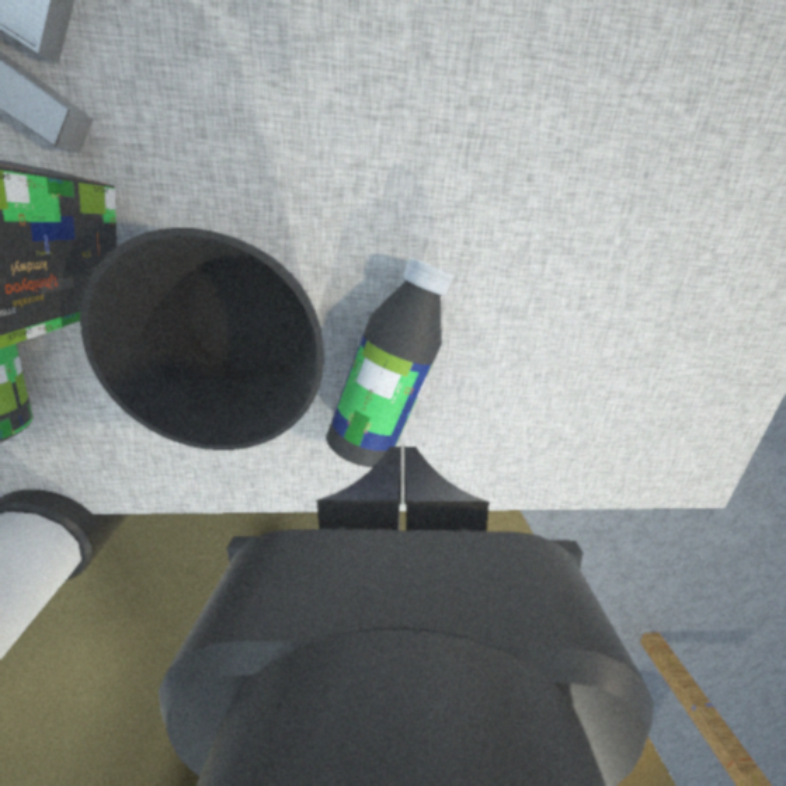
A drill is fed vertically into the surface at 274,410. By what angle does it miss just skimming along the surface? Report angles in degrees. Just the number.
11
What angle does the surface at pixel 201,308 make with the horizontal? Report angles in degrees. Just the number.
0
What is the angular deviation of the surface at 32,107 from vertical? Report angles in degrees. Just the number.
90
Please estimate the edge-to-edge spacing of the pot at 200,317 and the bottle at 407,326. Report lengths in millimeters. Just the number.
26
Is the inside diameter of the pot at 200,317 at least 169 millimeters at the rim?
no
